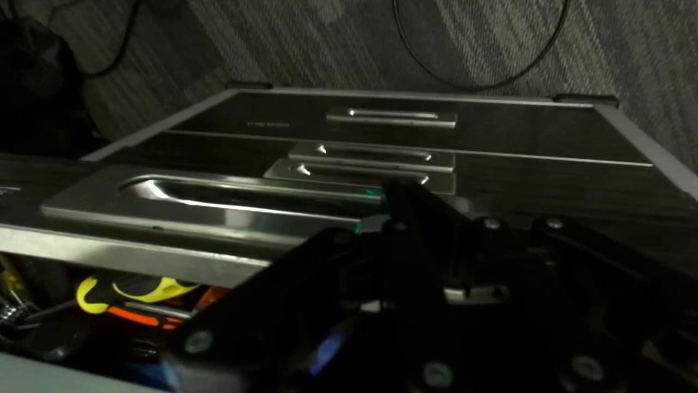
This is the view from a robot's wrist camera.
What's the depth to the spot at pixel (150, 96), in feet?
approx. 4.2 feet

how far apart the spot at pixel (100, 60) and the spot at pixel (170, 107)
(in feet)
approx. 0.9 feet

i need the depth for the spot at pixel (100, 60)
(in feet)
approx. 4.2 feet

Between the spot at pixel (150, 96) and the spot at pixel (149, 61), what's the distance, in feet?
approx. 0.4 feet

In this picture, how far from the camera is the spot at pixel (176, 87), in feet?
approx. 4.1 feet

What is the depth value of the spot at pixel (149, 61), in feet?
approx. 4.1 feet

What distance separates the spot at pixel (119, 78) from the spot at pixel (141, 89), in feet?
approx. 0.3 feet

